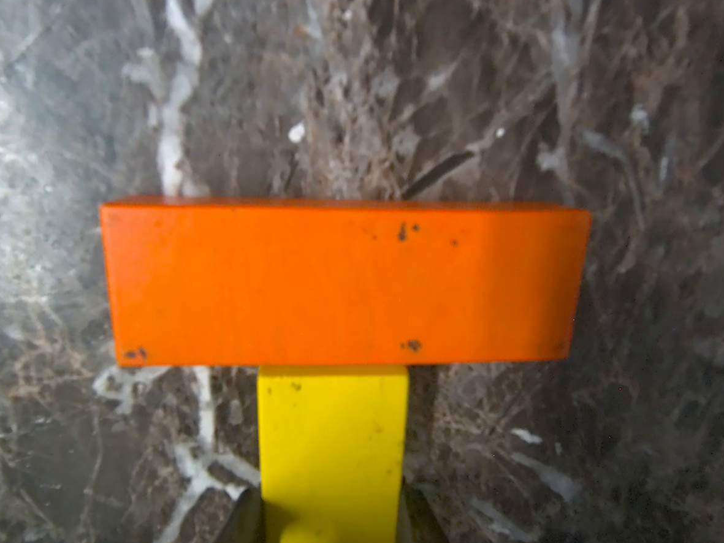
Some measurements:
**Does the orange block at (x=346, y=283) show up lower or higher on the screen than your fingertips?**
higher

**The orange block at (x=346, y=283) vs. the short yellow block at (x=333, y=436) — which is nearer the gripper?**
short yellow block

